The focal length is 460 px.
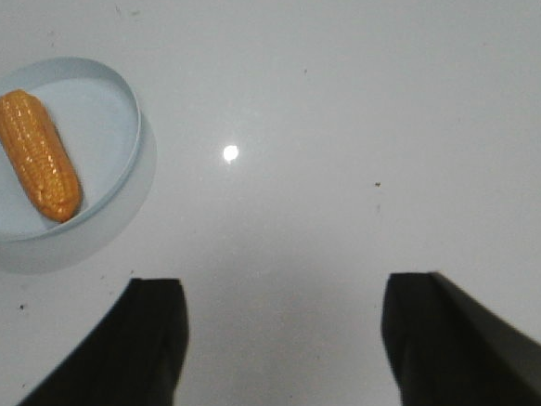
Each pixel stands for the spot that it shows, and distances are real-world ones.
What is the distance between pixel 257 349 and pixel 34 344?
168 mm

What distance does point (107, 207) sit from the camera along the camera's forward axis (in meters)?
0.392

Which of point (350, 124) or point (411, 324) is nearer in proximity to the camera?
point (411, 324)

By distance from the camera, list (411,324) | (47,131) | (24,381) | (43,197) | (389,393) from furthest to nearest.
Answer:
1. (47,131)
2. (43,197)
3. (24,381)
4. (389,393)
5. (411,324)

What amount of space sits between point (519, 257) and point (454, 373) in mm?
289

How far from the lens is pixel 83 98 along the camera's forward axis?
17.43 inches

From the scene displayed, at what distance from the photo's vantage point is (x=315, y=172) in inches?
14.90

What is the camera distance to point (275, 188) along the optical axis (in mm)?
378

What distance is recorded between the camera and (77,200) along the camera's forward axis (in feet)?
1.250

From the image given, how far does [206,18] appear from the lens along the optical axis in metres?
0.467

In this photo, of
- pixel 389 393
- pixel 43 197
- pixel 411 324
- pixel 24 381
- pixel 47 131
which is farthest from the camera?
pixel 47 131

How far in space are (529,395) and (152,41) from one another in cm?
46.8

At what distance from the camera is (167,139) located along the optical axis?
41.2 centimetres

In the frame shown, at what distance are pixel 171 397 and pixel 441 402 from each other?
0.167 feet

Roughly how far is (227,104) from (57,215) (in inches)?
6.78

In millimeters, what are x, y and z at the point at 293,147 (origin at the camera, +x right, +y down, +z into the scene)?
(20, -48, 391)

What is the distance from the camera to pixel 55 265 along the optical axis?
0.375 m

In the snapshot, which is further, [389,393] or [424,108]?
[424,108]

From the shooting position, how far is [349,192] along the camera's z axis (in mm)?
367

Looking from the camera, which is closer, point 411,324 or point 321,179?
point 411,324

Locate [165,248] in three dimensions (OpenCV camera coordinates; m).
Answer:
(-0.084, 0.036, 0.369)

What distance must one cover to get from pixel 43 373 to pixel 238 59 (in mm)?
309

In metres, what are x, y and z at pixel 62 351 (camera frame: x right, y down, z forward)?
(-0.153, 0.109, 0.345)
